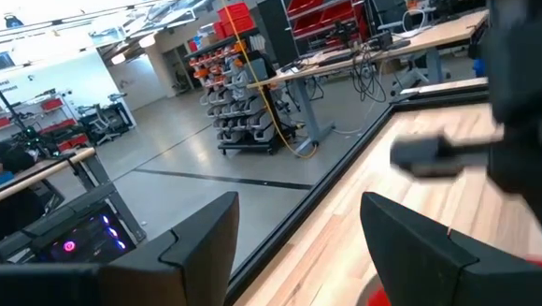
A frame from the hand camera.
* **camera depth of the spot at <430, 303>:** 7 cm
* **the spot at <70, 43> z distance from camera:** 518 cm
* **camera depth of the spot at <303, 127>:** 362 cm
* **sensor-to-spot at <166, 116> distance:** 591 cm
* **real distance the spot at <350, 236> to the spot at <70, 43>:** 626 cm
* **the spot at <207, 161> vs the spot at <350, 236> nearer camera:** The spot at <350, 236>
